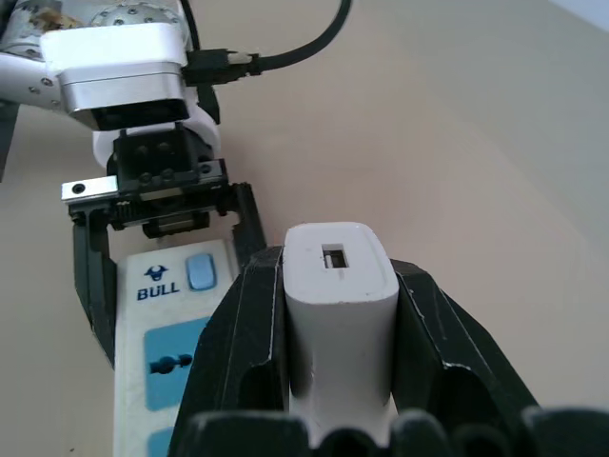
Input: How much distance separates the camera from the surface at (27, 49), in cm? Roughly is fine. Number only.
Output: 21
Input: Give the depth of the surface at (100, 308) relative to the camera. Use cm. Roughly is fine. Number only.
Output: 16
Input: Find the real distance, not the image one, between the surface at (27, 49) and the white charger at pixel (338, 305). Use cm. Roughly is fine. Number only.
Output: 24
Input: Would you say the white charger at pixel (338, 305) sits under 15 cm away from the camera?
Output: yes
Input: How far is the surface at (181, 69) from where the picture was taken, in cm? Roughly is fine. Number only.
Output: 15
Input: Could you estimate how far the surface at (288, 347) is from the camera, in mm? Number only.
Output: 75
